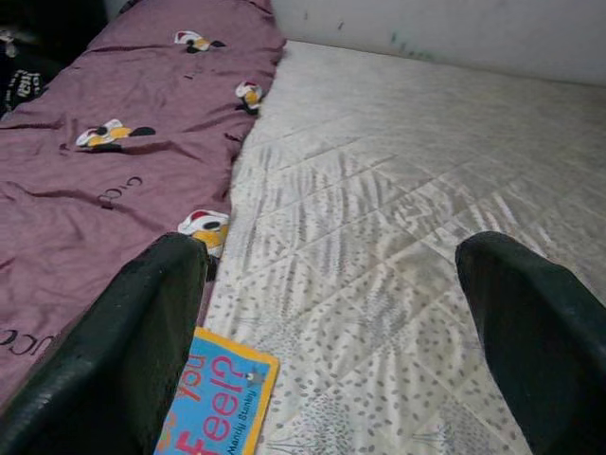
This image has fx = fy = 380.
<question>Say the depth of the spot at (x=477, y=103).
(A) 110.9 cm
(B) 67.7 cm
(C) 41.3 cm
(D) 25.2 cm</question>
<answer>(A) 110.9 cm</answer>
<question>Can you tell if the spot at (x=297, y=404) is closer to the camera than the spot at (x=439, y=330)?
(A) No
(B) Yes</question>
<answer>(B) Yes</answer>
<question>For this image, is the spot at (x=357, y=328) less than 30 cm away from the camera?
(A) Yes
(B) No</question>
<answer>(B) No</answer>
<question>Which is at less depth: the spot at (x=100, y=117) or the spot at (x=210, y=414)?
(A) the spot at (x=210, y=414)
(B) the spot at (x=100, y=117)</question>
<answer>(A) the spot at (x=210, y=414)</answer>
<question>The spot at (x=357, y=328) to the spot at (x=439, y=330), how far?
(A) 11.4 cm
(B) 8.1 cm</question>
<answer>(A) 11.4 cm</answer>
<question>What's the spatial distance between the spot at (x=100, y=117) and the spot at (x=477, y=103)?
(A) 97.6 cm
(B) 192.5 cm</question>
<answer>(A) 97.6 cm</answer>
